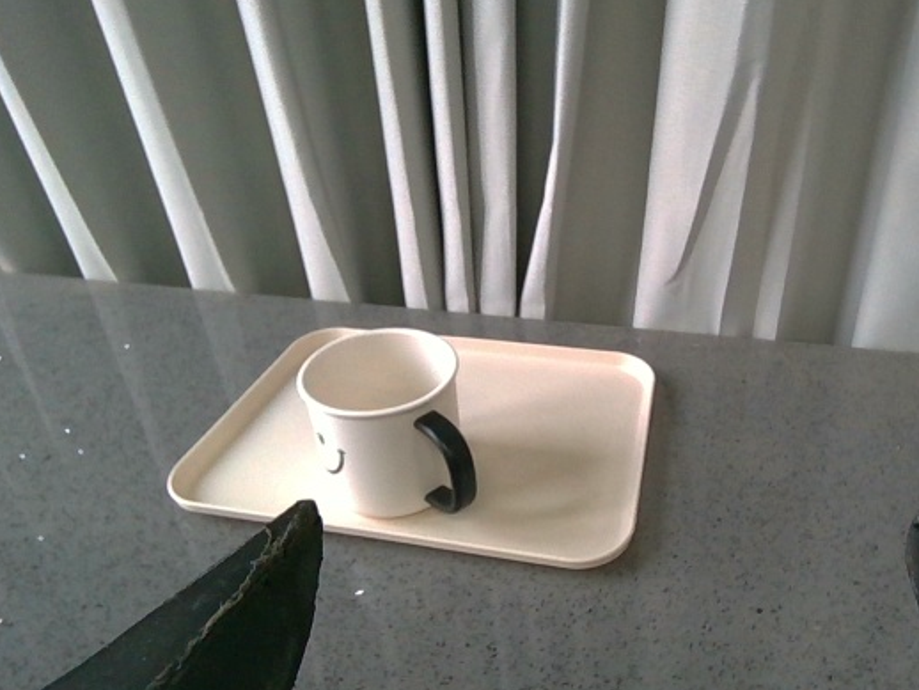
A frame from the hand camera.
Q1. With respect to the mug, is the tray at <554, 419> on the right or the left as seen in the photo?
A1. right

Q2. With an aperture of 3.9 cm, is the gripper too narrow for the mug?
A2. yes

